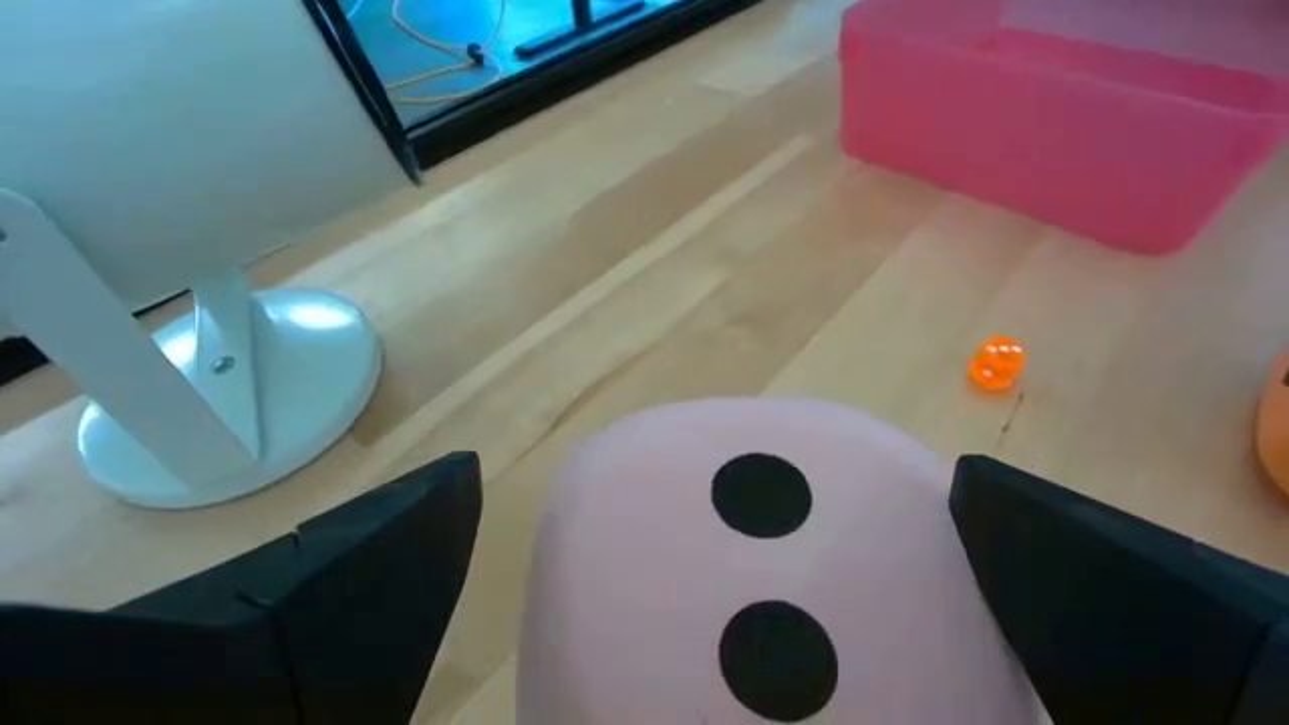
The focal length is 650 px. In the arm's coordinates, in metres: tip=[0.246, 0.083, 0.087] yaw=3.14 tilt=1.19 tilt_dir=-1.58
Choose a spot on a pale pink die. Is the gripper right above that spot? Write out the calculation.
Pale pink die: at (776, 564)
Where the gripper would land: (710, 482)
Gap right in the picture ≈ 0.009 m
Gap up in the picture ≈ -0.017 m
Picture right, in the arm's axes = (cos(yaw), sin(yaw)) = (cos(3.14), sin(3.14)) = (-1.000, 0.002)
Picture up, in the arm's axes = (-sin(yaw), cos(yaw)) = (-0.002, -1.000)
Move = gap right × picture right + gap up × picture up = 0.009 × (-1.000, 0.002) + (-0.017) × (-0.002, -1.000) = (-0.009, 0.017) m
Target = tip + move = (0.246, 0.083) + (-0.009, 0.017) = (0.237, 0.100) m
Length of the move = √((-0.009)² + 0.017²) = 0.019 m
Lined up (within 0.02 m)? 0.019 < 0.02, so yes
